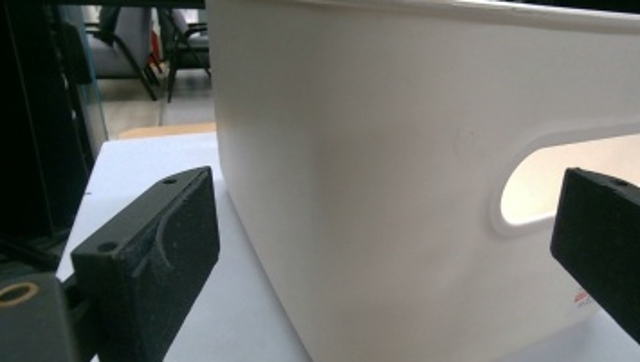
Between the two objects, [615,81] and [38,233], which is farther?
[38,233]

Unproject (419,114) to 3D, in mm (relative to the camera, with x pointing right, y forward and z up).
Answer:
(26, 101, 18)

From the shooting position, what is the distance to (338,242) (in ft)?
0.408

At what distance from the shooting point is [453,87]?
0.100m

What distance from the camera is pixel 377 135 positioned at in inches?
4.10

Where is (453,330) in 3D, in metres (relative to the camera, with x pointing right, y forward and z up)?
(0.052, 0.149, -0.058)

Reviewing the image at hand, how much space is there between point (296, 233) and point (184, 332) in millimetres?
97

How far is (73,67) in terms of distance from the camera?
1165 millimetres

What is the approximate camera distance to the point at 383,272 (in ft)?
0.409

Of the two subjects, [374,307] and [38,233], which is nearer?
[374,307]

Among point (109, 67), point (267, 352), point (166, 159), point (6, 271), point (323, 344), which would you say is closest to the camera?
point (323, 344)

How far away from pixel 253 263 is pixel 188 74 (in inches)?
127.44

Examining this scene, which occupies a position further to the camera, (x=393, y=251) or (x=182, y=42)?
(x=182, y=42)

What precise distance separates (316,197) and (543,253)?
0.321 ft

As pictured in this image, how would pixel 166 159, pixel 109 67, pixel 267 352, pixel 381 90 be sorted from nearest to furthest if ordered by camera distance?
pixel 381 90 → pixel 267 352 → pixel 166 159 → pixel 109 67

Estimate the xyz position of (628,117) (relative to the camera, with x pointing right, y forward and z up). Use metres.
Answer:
(0.116, 0.138, 0.024)

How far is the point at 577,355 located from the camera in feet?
0.616

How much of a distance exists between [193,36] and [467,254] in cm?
299.8

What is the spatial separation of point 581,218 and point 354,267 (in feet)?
0.215

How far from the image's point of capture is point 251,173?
0.209 meters

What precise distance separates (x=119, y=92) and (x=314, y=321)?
9.693 feet

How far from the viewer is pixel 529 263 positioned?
0.151 m

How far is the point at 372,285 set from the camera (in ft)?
0.418
